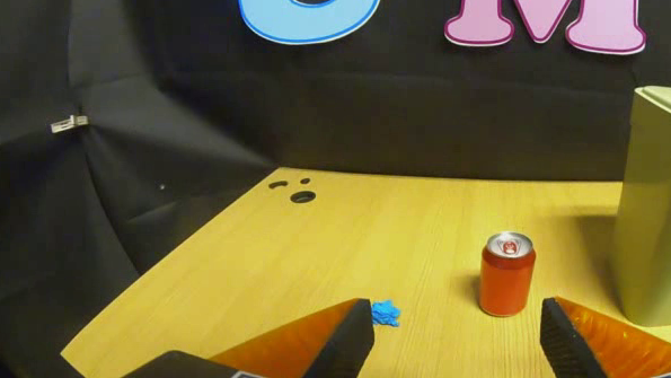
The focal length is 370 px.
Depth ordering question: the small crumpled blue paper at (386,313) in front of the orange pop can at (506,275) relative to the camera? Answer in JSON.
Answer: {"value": false}
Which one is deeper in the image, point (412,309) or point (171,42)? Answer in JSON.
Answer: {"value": "point (171,42)"}
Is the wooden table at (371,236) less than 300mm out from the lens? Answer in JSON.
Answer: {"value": false}
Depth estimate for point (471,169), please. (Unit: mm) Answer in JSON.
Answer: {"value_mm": 713}
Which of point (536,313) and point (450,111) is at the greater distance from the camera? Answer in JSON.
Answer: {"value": "point (450,111)"}
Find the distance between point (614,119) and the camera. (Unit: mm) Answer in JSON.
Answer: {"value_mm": 512}
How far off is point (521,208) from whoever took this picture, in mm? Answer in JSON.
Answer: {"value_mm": 621}
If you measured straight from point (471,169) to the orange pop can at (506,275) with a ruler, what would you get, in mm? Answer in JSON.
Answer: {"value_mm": 403}
